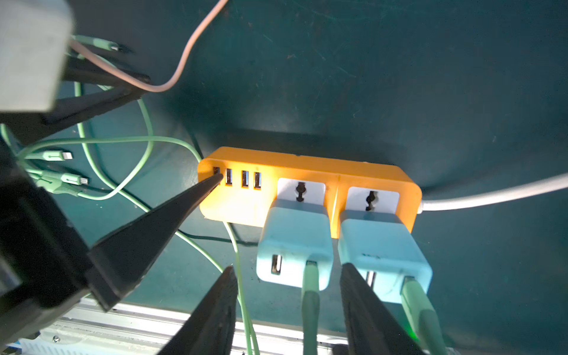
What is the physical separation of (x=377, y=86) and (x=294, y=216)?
0.107 metres

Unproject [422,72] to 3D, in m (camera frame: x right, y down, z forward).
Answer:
(0.098, -0.062, 0.141)

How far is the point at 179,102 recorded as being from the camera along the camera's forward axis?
0.168 m

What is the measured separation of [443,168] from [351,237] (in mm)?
104

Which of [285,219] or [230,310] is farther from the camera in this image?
[285,219]

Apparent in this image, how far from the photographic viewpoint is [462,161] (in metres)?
0.154

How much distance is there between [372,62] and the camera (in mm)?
142

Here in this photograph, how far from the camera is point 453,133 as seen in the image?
0.491 ft

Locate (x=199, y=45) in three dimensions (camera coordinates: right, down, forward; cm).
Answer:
(-6.5, -8.7, 15.3)

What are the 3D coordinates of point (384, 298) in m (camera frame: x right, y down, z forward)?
(0.053, 0.065, 0.106)

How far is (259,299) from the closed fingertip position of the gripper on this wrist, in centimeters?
15.6

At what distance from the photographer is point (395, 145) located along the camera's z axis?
0.157 m

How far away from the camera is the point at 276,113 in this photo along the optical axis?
16.0 cm

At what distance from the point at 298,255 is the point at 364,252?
3.5cm

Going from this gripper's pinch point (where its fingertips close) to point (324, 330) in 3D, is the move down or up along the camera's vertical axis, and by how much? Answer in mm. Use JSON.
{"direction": "down", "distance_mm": 122}

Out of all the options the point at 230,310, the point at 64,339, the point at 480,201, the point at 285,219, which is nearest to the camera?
the point at 230,310

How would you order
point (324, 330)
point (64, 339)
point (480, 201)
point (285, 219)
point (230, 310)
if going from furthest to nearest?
1. point (64, 339)
2. point (324, 330)
3. point (480, 201)
4. point (285, 219)
5. point (230, 310)

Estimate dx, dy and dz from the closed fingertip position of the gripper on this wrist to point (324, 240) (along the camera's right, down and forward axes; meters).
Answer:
(0.021, -0.013, 0.013)

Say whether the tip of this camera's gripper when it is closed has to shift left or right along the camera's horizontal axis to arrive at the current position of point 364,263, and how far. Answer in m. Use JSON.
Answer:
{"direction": "right", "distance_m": 0.041}

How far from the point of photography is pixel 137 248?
0.094 m

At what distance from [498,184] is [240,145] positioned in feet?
0.686

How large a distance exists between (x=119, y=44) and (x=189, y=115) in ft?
0.238

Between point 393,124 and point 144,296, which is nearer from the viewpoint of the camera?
point 393,124

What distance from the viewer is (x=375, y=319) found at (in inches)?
2.53

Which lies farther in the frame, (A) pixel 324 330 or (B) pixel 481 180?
(A) pixel 324 330

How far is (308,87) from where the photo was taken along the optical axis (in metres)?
0.152

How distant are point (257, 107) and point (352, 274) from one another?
0.127 metres
